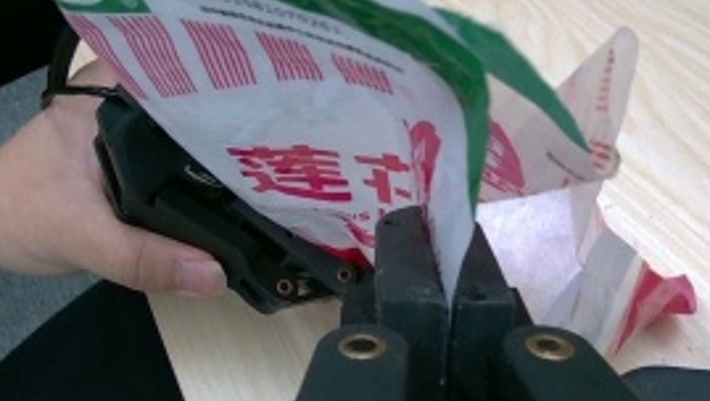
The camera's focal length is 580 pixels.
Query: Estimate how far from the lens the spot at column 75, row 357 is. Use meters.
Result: About 0.361 m from the camera.
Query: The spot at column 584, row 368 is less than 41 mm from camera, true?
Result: nope
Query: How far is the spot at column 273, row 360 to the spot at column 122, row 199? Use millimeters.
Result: Around 99 mm, point to point.
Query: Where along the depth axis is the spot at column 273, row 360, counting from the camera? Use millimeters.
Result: The depth is 248 mm.
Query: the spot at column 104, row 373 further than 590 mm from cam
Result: nope
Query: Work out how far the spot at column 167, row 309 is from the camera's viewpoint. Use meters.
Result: That's 0.273 m.
